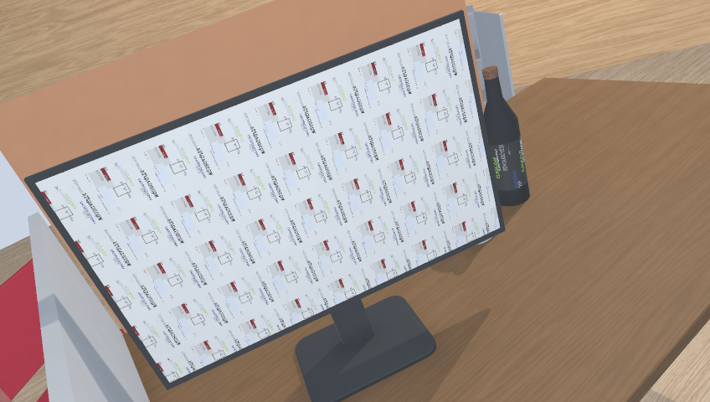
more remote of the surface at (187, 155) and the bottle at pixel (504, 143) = the bottle at pixel (504, 143)
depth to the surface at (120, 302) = 68 centimeters
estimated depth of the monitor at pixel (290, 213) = 71 centimeters
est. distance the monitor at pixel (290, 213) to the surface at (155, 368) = 31 centimeters
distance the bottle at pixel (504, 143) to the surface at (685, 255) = 37 centimeters
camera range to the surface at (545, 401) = 67 centimeters
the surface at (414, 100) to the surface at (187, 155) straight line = 32 centimeters
